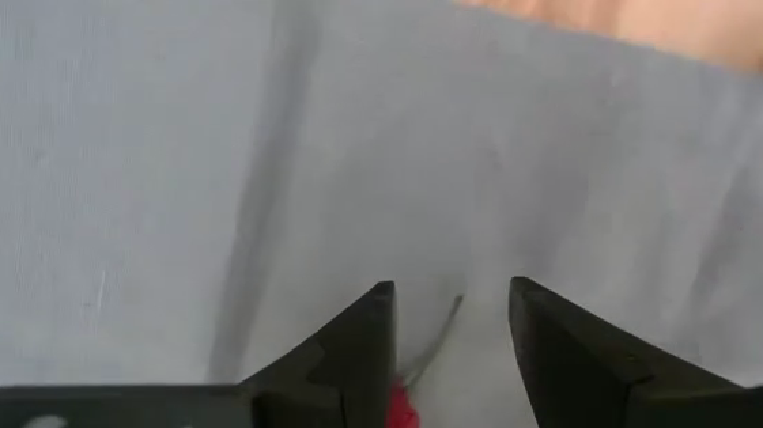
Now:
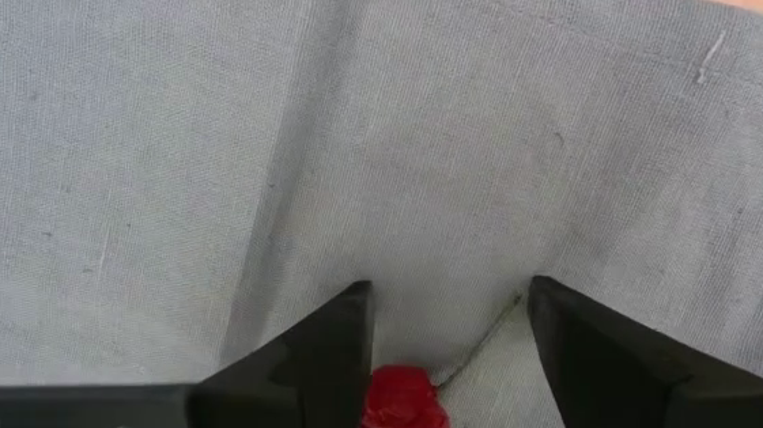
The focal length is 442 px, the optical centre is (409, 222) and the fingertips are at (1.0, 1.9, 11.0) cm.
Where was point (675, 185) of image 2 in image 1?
[606, 191]
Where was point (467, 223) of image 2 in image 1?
[427, 232]
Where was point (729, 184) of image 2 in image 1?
[653, 188]
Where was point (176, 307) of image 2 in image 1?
[167, 330]
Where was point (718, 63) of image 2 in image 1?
[628, 88]
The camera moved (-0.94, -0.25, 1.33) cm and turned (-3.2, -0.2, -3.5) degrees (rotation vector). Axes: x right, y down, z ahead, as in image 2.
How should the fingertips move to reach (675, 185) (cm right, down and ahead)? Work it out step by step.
Match in image 1: (606, 191)
Lens distortion: small
With the camera's turn undone = (606, 191) rotated by (3.2, 0.2, 3.5) degrees = (611, 178)
Parallax in x = 611 - 675 = -64 px
Pixels from centre = 611 - 409 = 202 px
Depth = (focal length * move right - pixels from centre * move ahead) / parallax = (442 * (-0.94) - 202 * 1.33) / (-64) = (-415.48 - 268.66) / (-64) = -684.14 / (-64) = 10.7 cm
Right of the camera = (x - centre x) * depth / focal length = (675 - 409) * 10.7 / 442 = 6.4 cm
Down from the camera = (y - centre y) * depth / focal length = (185 - 222) * 10.7 / 442 = -0.9 cm
From the fingertips = (right, down, depth) - fingertips = (6.4, -0.9, 10.7) - (1.0, 1.9, 11.0) = (5.4, -2.8, -0.3) cm
Would the fingertips close on that exact spot? no
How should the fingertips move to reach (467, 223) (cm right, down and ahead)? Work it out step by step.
Match in image 1: (427, 232)
Lens distortion: small
With the camera's turn undone = (427, 232) rotated by (3.2, 0.2, 3.5) degrees = (429, 208)
Parallax in x = 429 - 467 = -38 px
Pixels from centre = 429 - 409 = 20 px
Depth = (focal length * move right - pixels from centre * move ahead) / parallax = (442 * (-0.94) - 20 * 1.33) / (-38) = (-415.48 - 26.6) / (-38) = -442.08 / (-38) = 11.6 cm
Right of the camera = (x - centre x) * depth / focal length = (467 - 409) * 11.6 / 442 = 1.5 cm
Down from the camera = (y - centre y) * depth / focal length = (223 - 222) * 11.6 / 442 = 0.0 cm
From the fingertips = (right, down, depth) - fingertips = (1.5, 0.0, 11.6) - (1.0, 1.9, 11.0) = (0.5, -1.9, 0.6) cm
Would the fingertips close on that exact spot? maybe
